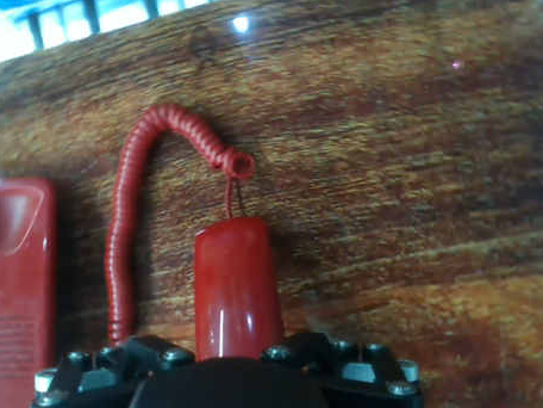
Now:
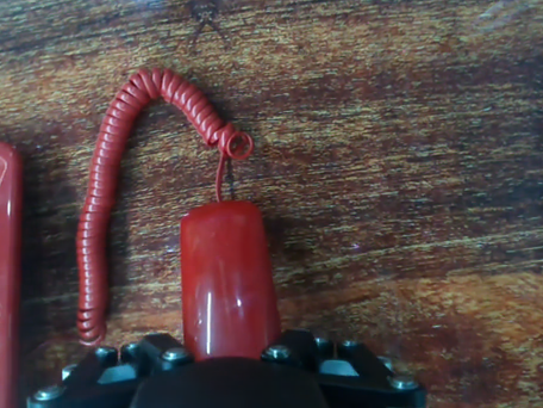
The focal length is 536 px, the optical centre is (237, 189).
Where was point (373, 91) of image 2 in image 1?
[365, 107]
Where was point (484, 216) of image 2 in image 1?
[488, 220]
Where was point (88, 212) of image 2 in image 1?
[113, 235]
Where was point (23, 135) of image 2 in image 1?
[58, 171]
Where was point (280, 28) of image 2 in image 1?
[273, 57]
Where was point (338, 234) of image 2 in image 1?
[343, 244]
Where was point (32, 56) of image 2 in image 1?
[63, 103]
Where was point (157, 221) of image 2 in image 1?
[176, 240]
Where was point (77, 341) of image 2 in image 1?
hidden
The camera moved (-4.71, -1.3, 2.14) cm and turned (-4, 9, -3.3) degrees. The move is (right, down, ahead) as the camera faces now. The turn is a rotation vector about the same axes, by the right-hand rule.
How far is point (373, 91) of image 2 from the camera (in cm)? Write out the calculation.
Same point in image 1: (365, 107)
Lens distortion: small
Corrected for the turn = (365, 107) rotated by (4, -9, 3.3) degrees = (285, 76)
Shift in x = 285 - 373 = -88 px
Pixels from centre = 285 - 237 = 48 px
Depth = (focal length × move right - pixels from centre × move ahead) / shift = (536 × (-4.71) - 48 × 2.14) / (-88) = (-2524.56 - 102.72) / (-88) = -2627.28 / (-88) = 29.9 cm
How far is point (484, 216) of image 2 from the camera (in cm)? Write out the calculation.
Same point in image 1: (488, 220)
Lens distortion: small
Corrected for the turn = (488, 220) rotated by (4, -9, 3.3) degrees = (390, 193)
Shift in x = 390 - 484 = -94 px
Pixels from centre = 390 - 237 = 153 px
Depth = (focal length × move right - pixels from centre × move ahead) / shift = (536 × (-4.71) - 153 × 2.14) / (-94) = (-2524.56 - 327.42) / (-94) = -2851.98 / (-94) = 30.3 cm
